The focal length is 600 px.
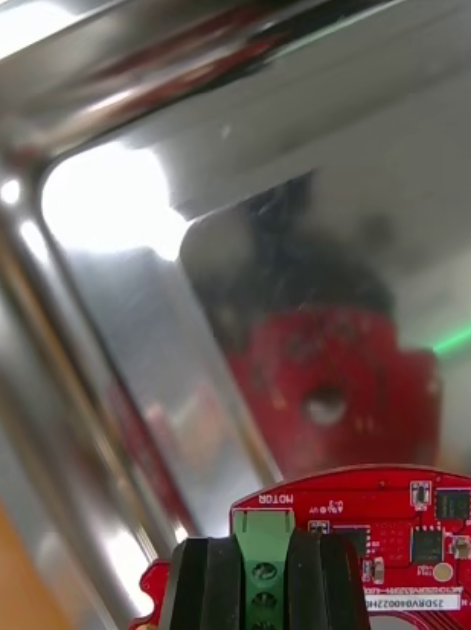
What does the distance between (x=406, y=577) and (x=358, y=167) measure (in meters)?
0.095

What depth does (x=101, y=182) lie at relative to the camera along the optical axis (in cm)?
15.5

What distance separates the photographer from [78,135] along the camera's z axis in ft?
0.497

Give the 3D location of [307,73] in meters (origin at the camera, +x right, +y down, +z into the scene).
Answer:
(0.018, -0.060, 0.145)

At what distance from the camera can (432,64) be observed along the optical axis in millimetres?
143

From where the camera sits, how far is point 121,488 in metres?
0.168

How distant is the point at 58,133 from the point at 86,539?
103mm

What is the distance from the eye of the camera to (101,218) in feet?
0.518

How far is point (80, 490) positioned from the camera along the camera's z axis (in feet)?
0.522

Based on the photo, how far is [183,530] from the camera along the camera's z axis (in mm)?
177

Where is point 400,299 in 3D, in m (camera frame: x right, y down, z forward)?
(0.044, -0.004, 0.158)

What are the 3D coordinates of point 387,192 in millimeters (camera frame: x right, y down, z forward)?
(39, -32, 151)

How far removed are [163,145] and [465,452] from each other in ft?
0.385

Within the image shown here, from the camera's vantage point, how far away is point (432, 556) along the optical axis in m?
0.120

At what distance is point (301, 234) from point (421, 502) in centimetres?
7.1

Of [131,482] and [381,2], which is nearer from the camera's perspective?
[381,2]

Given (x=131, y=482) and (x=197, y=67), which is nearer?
(x=197, y=67)

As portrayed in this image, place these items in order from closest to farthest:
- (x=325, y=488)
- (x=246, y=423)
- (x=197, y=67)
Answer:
1. (x=325, y=488)
2. (x=197, y=67)
3. (x=246, y=423)

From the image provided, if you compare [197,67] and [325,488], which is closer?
[325,488]

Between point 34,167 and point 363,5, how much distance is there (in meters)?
0.092

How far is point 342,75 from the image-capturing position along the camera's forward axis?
0.475ft

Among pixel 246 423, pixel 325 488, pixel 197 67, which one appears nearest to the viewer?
pixel 325 488

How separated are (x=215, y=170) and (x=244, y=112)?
0.054 feet
